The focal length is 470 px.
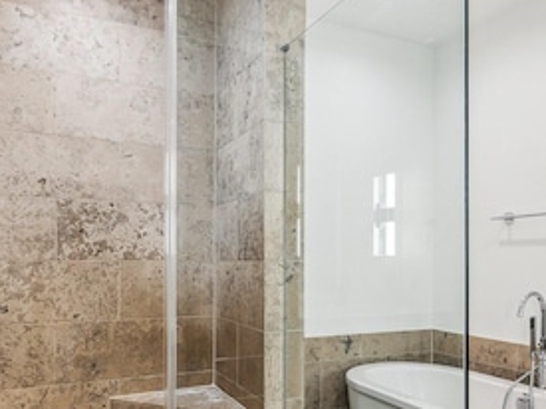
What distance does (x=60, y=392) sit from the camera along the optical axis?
7.26ft

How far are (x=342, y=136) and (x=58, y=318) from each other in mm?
1631

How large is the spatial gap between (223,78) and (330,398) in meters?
1.33

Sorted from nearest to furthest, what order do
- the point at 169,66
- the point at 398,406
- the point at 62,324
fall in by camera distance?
the point at 169,66 → the point at 398,406 → the point at 62,324

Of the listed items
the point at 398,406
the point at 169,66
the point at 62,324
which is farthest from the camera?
the point at 62,324

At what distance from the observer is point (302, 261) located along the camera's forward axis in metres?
1.89

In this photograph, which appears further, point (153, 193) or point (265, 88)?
point (153, 193)

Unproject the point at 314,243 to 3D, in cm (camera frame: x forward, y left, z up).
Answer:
(190, -16, -17)

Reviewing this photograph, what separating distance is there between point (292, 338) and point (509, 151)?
1.75 metres

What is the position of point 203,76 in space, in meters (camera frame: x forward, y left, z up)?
(1.80, 0.26, 0.46)

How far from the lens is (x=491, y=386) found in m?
2.35

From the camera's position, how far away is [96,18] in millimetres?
2562

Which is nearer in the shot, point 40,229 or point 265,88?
point 265,88

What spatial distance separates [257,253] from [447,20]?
1024 millimetres

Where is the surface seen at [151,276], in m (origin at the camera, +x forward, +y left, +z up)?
(2.51, 0.67, -0.41)

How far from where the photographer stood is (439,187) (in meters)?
1.66

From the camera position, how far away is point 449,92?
1.67 metres

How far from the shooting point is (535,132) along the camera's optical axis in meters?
2.67

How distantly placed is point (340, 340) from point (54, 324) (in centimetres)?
143

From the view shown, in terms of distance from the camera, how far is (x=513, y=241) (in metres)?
2.68

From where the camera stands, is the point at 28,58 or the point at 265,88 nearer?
the point at 265,88

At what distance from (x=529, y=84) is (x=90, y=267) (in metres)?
2.55

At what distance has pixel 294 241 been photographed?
1.90 m
